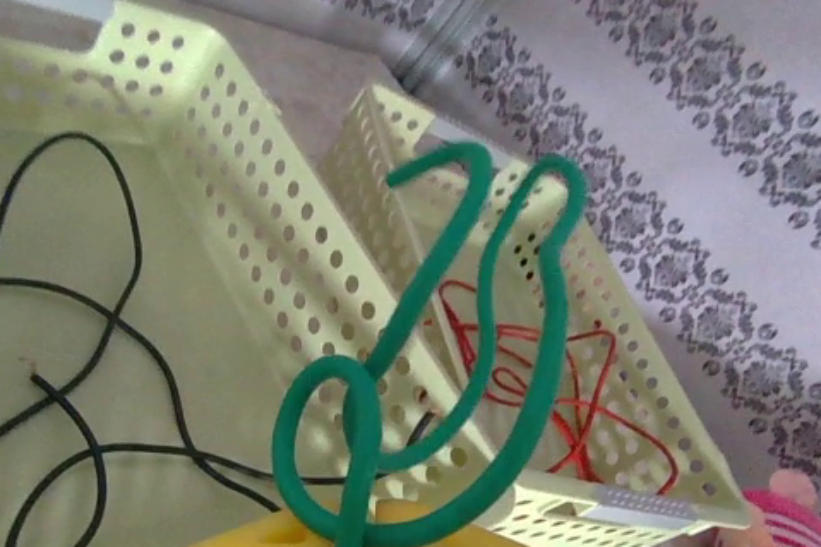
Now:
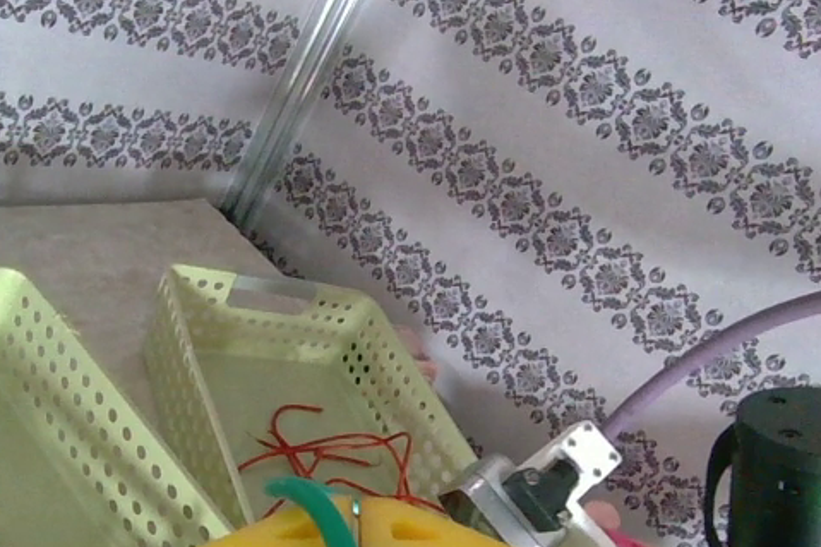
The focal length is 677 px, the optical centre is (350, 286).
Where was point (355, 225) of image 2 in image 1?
[541, 117]
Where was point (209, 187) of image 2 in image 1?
[385, 47]
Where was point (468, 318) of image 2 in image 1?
[654, 242]
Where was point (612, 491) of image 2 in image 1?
[786, 469]
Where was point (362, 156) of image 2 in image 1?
[569, 39]
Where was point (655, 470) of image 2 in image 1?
out of view
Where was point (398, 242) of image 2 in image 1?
[588, 143]
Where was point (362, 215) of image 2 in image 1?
[552, 106]
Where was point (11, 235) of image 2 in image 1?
hidden
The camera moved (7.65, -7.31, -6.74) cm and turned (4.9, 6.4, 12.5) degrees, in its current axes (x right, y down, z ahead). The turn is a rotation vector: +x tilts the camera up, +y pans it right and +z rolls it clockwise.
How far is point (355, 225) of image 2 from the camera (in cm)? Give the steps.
In image 1: (541, 117)
Lens distortion: small
With the camera's turn undone = (541, 117) rotated by (-4.9, -6.4, -12.5) degrees = (426, 152)
Parallax in y = 152 - 225 = -73 px
Pixels from centre = 152 - 286 = -134 px
Depth = (focal length × move down - pixels from centre × move ahead) / parallax = (677 × (-7.31) - (-134) × (-6.74)) / (-73) = (-4948.87 - 903.16) / (-73) = -5852.03 / (-73) = 80.2 cm
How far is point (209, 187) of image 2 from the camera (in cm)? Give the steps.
In image 1: (385, 47)
Lens distortion: small
With the camera's turn undone = (385, 47) rotated by (-4.9, -6.4, -12.5) degrees = (265, 115)
Parallax in y = 115 - 187 = -72 px
Pixels from centre = 115 - 286 = -171 px
Depth = (focal length × move down - pixels from centre × move ahead) / parallax = (677 × (-7.31) - (-171) × (-6.74)) / (-72) = (-4948.87 - 1152.54) / (-72) = -6101.41 / (-72) = 84.7 cm
